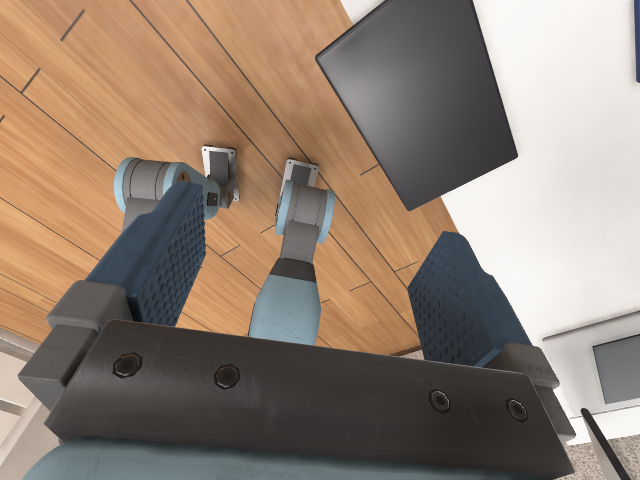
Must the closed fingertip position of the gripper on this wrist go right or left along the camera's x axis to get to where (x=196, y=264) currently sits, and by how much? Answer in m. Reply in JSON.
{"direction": "left", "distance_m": 0.049}

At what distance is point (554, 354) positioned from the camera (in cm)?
62.6

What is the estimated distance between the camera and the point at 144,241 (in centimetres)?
8.6

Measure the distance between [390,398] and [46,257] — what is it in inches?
78.36

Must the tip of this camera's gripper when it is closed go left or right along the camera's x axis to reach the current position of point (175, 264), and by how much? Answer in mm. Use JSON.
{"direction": "left", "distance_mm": 45}

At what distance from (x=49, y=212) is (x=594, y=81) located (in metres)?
1.781

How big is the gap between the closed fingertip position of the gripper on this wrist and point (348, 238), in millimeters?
1289

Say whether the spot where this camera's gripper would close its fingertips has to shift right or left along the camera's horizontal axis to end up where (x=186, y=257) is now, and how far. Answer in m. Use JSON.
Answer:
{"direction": "left", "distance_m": 0.046}

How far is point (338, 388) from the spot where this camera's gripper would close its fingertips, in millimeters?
76

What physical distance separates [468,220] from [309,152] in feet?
2.680

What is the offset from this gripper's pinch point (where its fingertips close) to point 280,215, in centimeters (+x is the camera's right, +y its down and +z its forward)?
(-8.4, -5.4, 52.7)

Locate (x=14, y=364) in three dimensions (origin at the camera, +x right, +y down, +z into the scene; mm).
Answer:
(-1876, 764, 1887)

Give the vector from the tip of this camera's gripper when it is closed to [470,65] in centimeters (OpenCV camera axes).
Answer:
(14.6, -17.0, 16.6)

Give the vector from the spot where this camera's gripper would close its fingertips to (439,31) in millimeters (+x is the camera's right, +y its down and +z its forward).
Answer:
(109, -191, 149)

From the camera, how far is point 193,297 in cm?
170.0

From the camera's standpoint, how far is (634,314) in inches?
21.57

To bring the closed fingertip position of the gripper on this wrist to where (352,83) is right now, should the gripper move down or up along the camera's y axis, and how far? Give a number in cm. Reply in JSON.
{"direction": "up", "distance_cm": 15.9}

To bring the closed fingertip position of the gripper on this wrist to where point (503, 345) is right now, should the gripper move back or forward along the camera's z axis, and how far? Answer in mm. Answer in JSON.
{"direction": "back", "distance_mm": 44}

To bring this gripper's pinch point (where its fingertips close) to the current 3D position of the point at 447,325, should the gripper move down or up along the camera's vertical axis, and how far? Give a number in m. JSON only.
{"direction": "down", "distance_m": 0.029}

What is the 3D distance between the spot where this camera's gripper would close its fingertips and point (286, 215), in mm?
537
